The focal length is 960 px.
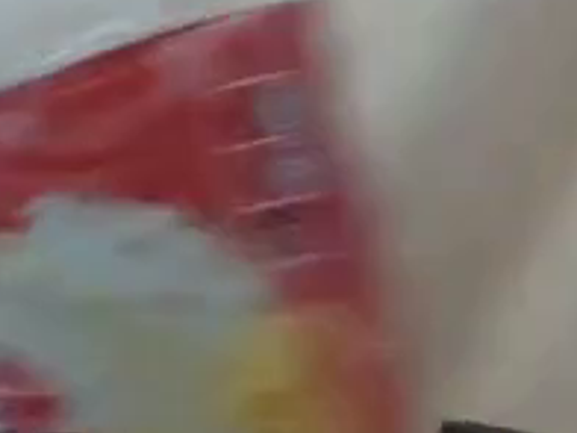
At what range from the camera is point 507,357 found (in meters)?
0.234

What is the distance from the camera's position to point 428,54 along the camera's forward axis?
24.8 centimetres

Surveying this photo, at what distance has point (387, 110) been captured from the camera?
0.790 feet

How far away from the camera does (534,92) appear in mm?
253

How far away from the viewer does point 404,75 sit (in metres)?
0.244

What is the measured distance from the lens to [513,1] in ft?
0.841

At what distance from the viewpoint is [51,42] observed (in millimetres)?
220

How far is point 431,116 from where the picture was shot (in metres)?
0.244
